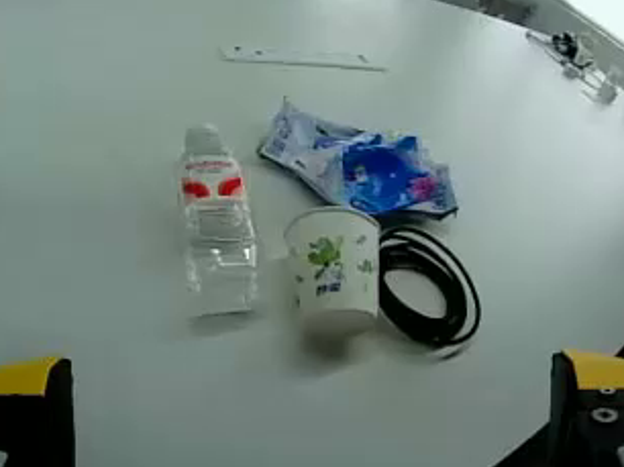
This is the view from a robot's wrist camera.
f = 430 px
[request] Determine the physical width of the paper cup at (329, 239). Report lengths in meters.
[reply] Something like 0.060 meters.
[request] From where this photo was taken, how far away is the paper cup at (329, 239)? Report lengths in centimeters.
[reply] Approximately 29.8 centimeters.
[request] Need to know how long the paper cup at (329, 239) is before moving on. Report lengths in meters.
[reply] Roughly 0.093 meters at its longest.
